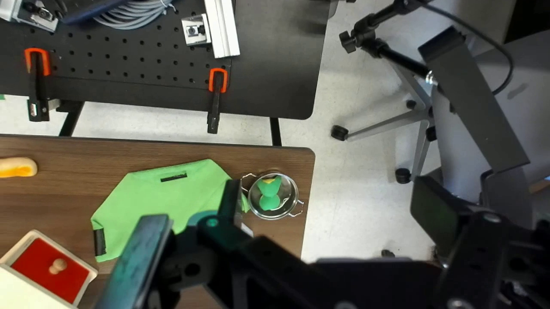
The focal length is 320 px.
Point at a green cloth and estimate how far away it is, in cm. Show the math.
Pixel: (180, 196)
Edge pixels: (92, 227), (226, 174)
Span in the image = √((226 - 92)² + (227 - 174)²) = 144 px
Real span ≈ 27.1 cm
Depth = focal length × real span / span in the image = 320 × 27.1 / 144 = 60.2 cm
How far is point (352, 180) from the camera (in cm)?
136.5
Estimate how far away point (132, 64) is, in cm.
50.2
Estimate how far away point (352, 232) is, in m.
1.446
